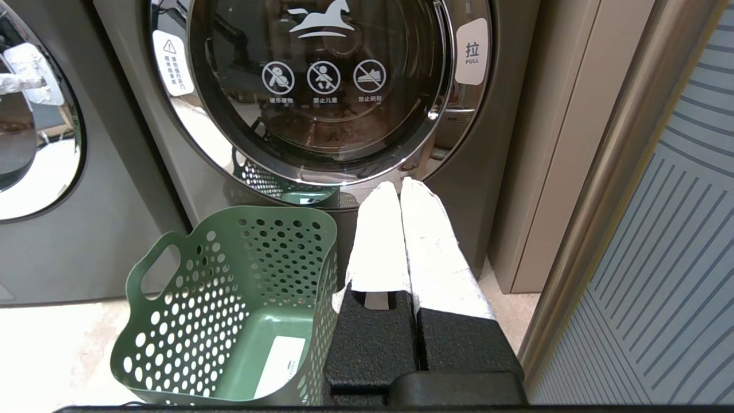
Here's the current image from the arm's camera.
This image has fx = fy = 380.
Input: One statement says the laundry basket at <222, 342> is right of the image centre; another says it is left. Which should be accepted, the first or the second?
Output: the second
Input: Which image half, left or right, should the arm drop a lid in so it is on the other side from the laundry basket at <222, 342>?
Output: right
